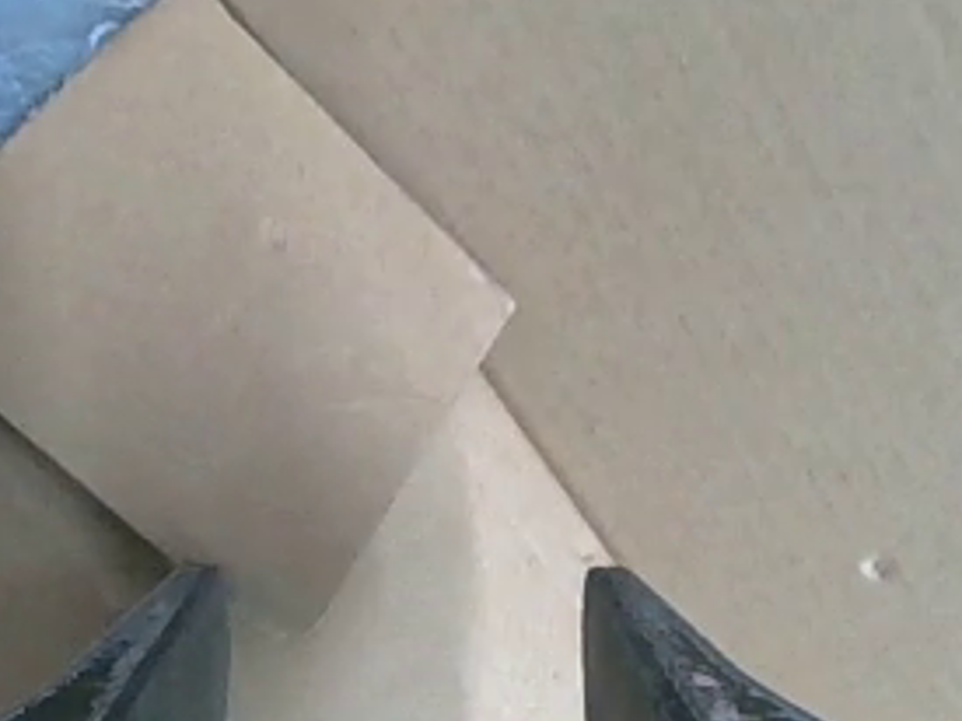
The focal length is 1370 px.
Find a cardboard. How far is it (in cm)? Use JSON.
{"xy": [180, 285], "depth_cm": 15.8}
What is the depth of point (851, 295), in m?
0.16
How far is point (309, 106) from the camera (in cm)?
16.9
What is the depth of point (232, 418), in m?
0.16
